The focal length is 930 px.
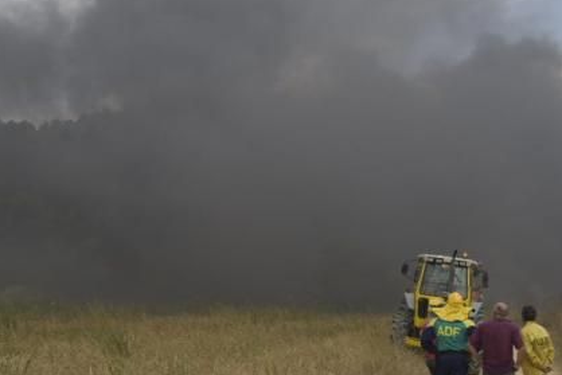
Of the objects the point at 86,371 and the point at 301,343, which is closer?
the point at 86,371

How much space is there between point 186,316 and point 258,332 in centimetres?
1168

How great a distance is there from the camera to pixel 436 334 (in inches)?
542

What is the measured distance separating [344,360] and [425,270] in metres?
10.4

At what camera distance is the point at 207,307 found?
162 feet

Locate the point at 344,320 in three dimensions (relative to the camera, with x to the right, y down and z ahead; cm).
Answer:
(279, 578, 4054)

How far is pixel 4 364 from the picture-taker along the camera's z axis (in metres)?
11.0

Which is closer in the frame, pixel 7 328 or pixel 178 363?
pixel 178 363

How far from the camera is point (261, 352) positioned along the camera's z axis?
18816 millimetres

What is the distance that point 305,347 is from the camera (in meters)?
20.7

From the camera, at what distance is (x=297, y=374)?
14.3 m

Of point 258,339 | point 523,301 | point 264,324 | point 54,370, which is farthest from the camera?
point 523,301

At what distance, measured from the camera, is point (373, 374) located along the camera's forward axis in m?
16.1

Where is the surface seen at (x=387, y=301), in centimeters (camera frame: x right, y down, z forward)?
(779, 831, 6768)

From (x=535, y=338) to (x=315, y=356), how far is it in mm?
5273

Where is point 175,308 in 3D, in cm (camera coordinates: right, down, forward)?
(-524, 605, 4708)

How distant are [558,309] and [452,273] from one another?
822 inches

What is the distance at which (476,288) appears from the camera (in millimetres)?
26995

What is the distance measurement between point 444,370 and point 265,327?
18832 millimetres

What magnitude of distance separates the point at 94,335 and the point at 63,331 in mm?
3300

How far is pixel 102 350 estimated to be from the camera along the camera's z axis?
18196mm

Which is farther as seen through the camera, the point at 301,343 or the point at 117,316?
the point at 117,316

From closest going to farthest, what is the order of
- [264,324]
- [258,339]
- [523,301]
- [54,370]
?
1. [54,370]
2. [258,339]
3. [264,324]
4. [523,301]
